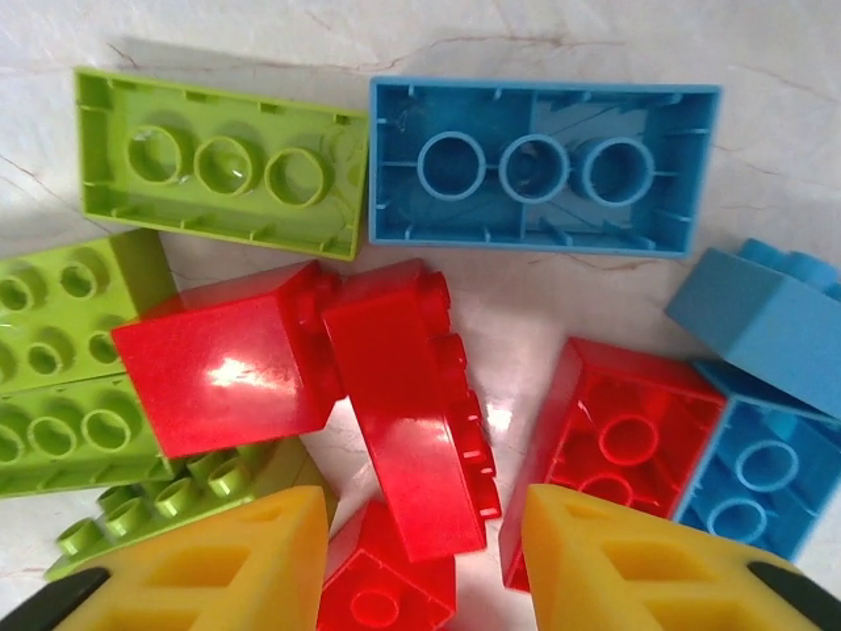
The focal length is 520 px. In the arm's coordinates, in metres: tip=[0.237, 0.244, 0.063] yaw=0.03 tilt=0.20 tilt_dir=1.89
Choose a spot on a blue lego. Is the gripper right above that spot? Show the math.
Blue lego: pixel (506, 164)
Spot straight below the gripper: (426, 459)
Offset right in the picture ≈ 0.016 m
Offset up in the picture ≈ 0.060 m
Picture right, in the arm's axes = (cos(yaw), sin(yaw)) = (cos(0.03), sin(0.03)) = (1.000, 0.030)
Picture up, in the arm's axes = (-sin(yaw), cos(yaw)) = (-0.030, 1.000)
Move = offset right · picture right + offset up · picture up = 0.016 · (1.000, 0.030) + 0.060 · (-0.030, 1.000) = (0.014, 0.060) m
New position = tip + move = (0.237, 0.244) + (0.014, 0.060) = (0.251, 0.304) m
Length of the move = √(0.014² + 0.060²) = 0.062 m
Lined up (within 0.02 m)? 0.062 ≥ 0.02, so no
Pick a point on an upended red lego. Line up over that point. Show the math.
Upended red lego: pixel (401, 360)
Spot straight below the gripper: (426, 459)
Offset right in the picture ≈ -0.005 m
Offset up in the picture ≈ 0.022 m
Picture right, in the arm's axes = (cos(yaw), sin(yaw)) = (cos(0.03), sin(0.03)) = (1.000, 0.030)
Picture up, in the arm's axes = (-sin(yaw), cos(yaw)) = (-0.030, 1.000)
Move = offset right · picture right + offset up · picture up = -0.005 · (1.000, 0.030) + 0.022 · (-0.030, 1.000) = (-0.006, 0.022) m
New position = tip + move = (0.237, 0.244) + (-0.006, 0.022) = (0.231, 0.266) m
Length of the move = √((-0.006)² + 0.022²) = 0.023 m
Already lined up (within 0.02 m)? 0.023 ≥ 0.02, so no
